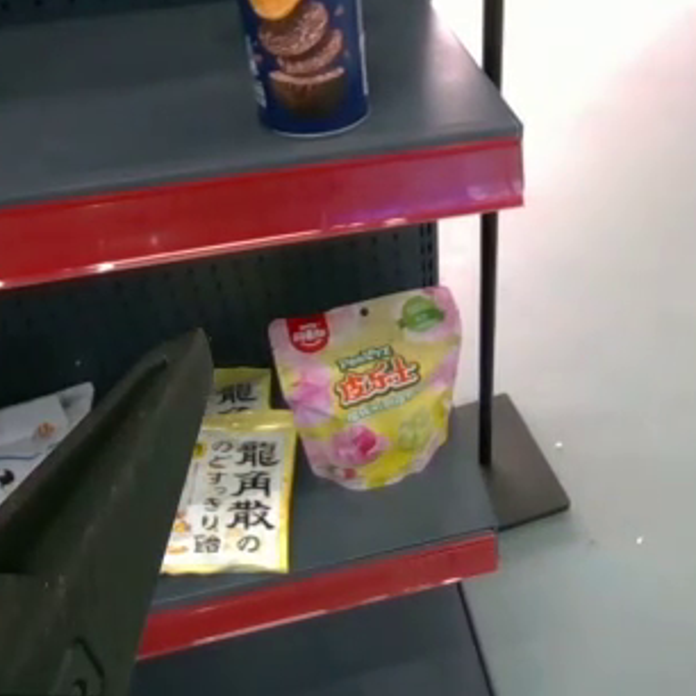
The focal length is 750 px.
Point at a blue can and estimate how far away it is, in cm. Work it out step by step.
Location: (308, 55)
Edges: (251, 57), (362, 48)
Span in the image = √((362 − 251)² + (57 − 48)²) = 111 px
Physical span ≈ 6.1 cm
Depth = focal length × physical span / span in the image = 750 × 6.1 / 111 = 41.2 cm
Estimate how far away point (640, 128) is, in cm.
254.5
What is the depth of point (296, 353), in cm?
67.5
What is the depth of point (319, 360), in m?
0.683
